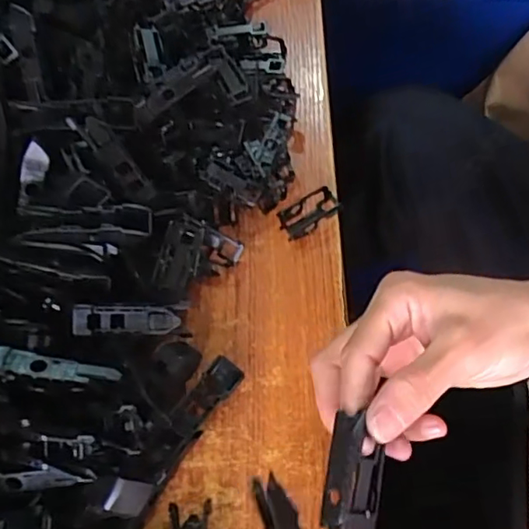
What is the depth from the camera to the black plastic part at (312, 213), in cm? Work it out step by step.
Edges: (281, 229), (337, 197)
Physical size across the line of sight ≈ 4.0 cm
Apparent size = √((337 − 281)² + (229 − 197)²) = 64 px
Focal length ≈ 570 px
Depth = focal length × physical size / apparent size = 570 × 4.0 / 64 = 35.6 cm
